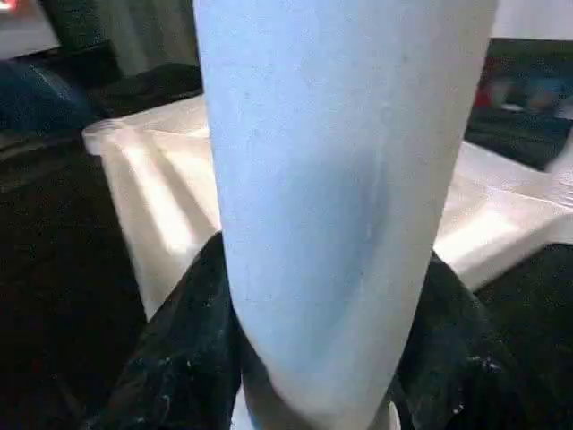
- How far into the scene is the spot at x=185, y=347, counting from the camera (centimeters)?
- around 6.3 cm
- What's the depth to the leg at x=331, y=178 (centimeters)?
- around 5.4 cm
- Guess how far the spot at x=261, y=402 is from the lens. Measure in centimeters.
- around 8.2 cm
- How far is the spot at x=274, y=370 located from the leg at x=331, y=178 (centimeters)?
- around 4.5 cm
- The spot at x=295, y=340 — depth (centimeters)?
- around 6.9 cm
